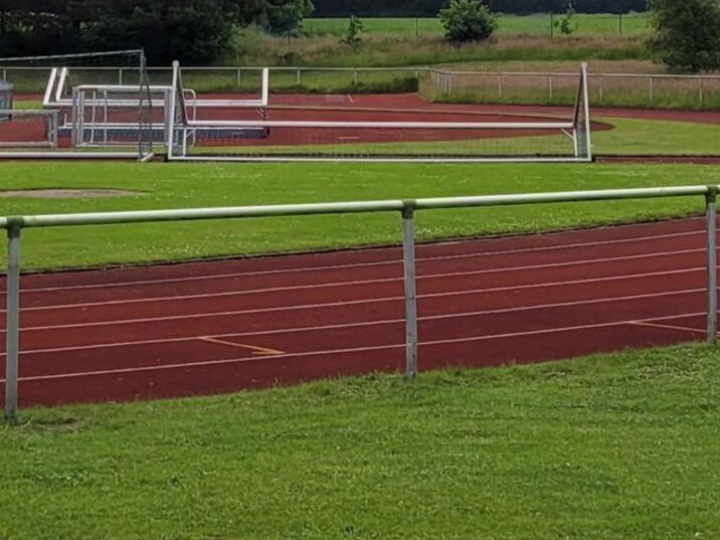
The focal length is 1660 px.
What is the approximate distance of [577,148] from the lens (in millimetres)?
34786

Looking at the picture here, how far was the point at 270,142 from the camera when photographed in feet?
143

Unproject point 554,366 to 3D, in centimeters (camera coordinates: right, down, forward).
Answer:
(127, 63, 1105)

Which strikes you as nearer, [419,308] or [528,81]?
[419,308]

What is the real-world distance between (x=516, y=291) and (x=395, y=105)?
45.0 meters

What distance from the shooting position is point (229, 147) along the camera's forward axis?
41.1m

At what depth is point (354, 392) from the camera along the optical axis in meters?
10.0

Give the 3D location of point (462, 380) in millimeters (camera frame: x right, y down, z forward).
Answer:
(637, 691, 10548)

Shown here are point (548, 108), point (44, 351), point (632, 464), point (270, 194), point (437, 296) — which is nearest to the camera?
point (632, 464)

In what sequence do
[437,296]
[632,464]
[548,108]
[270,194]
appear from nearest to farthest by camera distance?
1. [632,464]
2. [437,296]
3. [270,194]
4. [548,108]

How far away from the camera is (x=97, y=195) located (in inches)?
1041

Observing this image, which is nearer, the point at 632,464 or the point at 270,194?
the point at 632,464

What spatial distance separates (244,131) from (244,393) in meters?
33.4

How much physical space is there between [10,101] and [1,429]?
3993cm

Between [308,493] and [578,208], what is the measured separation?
16.7m

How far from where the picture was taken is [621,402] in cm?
960

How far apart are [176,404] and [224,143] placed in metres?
33.9

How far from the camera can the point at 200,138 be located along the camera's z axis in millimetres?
43584

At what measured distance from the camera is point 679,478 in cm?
764

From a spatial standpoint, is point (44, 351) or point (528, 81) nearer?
point (44, 351)

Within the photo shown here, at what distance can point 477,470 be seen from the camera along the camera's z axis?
7.78 metres

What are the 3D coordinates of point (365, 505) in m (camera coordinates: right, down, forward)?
(0.02, 1.00, 7.14)

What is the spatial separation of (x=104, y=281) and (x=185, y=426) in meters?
7.63
